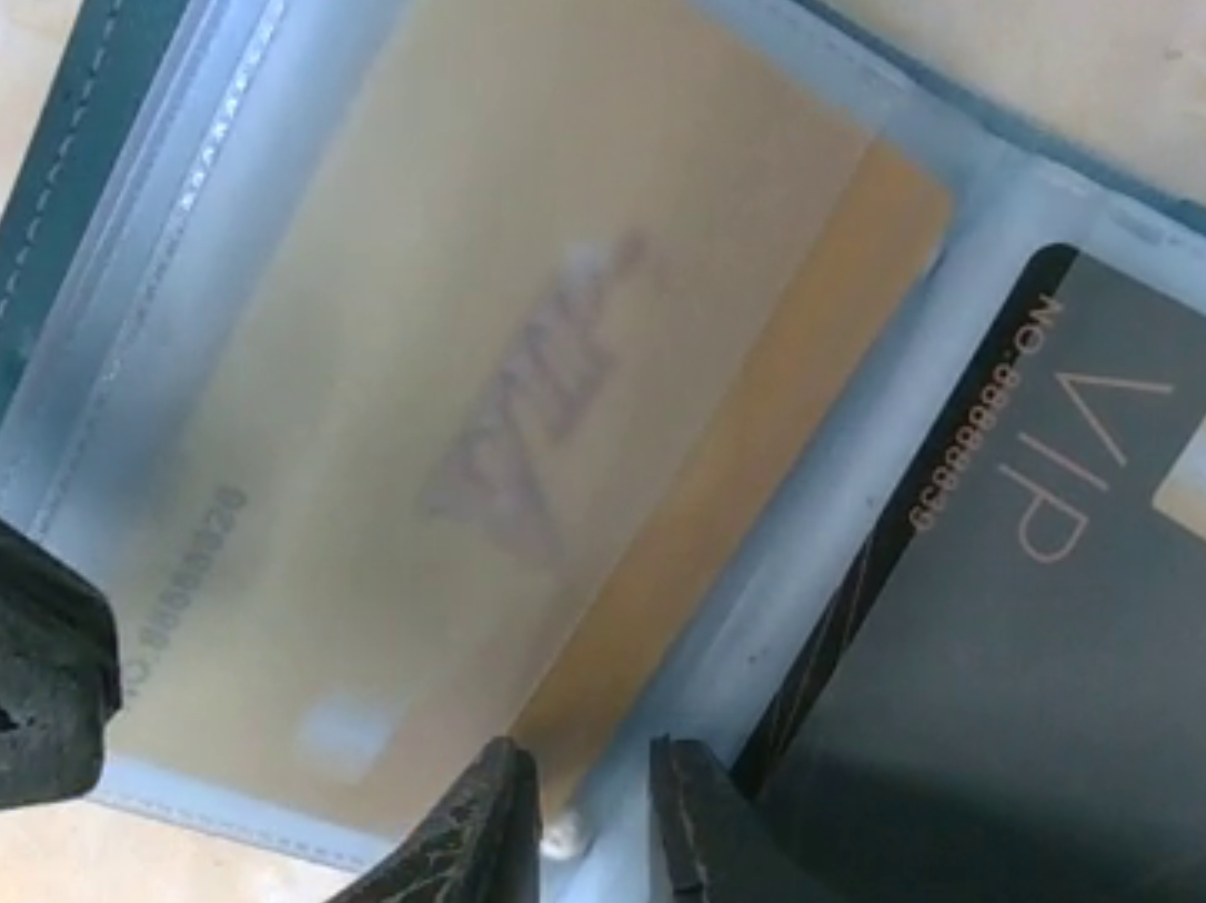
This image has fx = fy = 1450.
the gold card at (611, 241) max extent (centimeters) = 8.5
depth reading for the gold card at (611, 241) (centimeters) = 12.7
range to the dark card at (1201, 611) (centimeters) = 13.1
